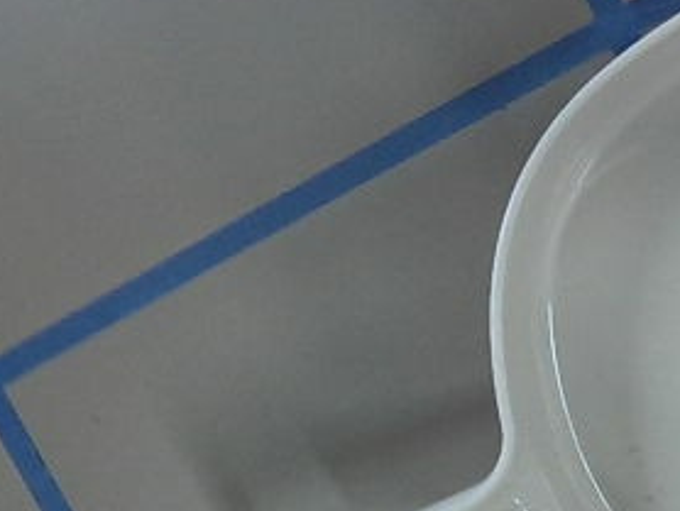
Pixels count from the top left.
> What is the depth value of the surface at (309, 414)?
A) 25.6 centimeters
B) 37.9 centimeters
B
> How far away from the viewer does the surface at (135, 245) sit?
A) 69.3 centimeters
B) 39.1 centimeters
B
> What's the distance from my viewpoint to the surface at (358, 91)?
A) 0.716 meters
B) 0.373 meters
B
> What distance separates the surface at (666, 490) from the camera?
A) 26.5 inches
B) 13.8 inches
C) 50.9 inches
B
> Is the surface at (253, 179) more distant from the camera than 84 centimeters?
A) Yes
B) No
B
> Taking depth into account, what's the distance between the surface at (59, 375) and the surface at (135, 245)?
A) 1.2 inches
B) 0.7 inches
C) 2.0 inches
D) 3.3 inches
C
